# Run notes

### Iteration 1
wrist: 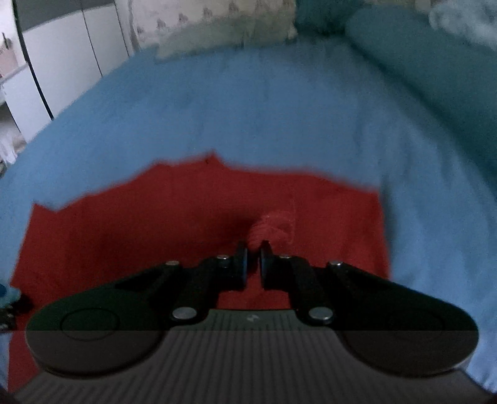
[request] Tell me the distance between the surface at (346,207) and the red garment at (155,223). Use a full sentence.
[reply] Measured point to point, the surface at (346,207) and the red garment at (155,223) are 20.9 cm apart.
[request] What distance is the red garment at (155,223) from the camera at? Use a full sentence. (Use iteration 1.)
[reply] Relative to the camera, the red garment at (155,223) sits at a depth of 24.0 cm.
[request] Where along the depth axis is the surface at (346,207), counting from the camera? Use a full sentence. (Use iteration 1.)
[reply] Measured from the camera, the surface at (346,207) is 23.0 cm away.

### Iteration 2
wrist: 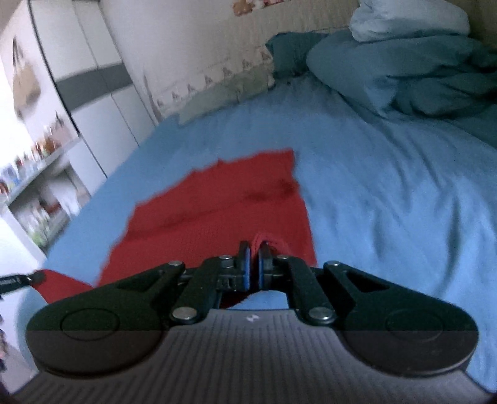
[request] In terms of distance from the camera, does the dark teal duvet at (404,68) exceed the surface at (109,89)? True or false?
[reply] false
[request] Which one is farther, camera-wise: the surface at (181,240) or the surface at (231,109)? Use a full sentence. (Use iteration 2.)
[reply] Ranking the surface at (181,240) and the surface at (231,109) by depth, the farther comes out as the surface at (231,109).
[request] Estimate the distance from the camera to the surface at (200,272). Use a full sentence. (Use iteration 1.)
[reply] The camera sees the surface at (200,272) at a depth of 8.5 cm.
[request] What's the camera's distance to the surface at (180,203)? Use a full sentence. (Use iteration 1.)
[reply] The surface at (180,203) is at a depth of 25.8 cm.
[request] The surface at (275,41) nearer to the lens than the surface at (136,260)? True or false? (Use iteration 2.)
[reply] false
